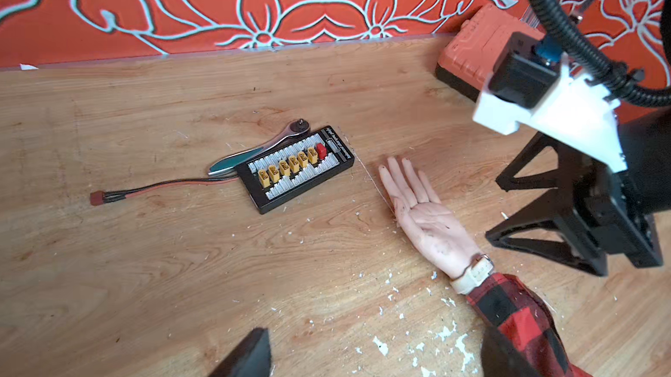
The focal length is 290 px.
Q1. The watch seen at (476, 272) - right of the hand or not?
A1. yes

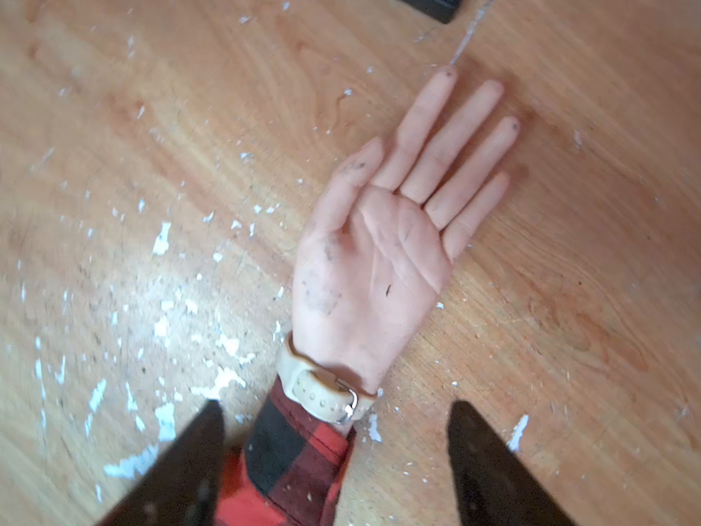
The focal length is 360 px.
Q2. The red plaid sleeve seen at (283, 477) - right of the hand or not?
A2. no

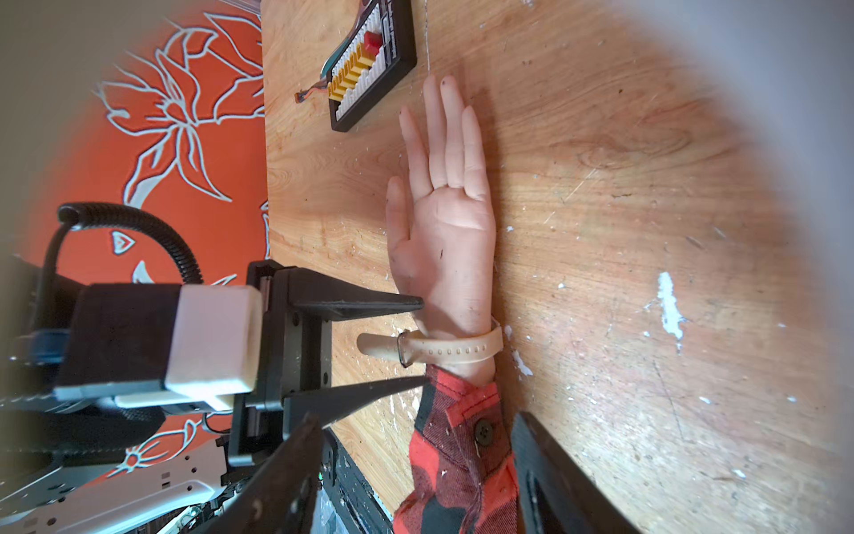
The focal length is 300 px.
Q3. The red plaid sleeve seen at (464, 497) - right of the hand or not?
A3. yes

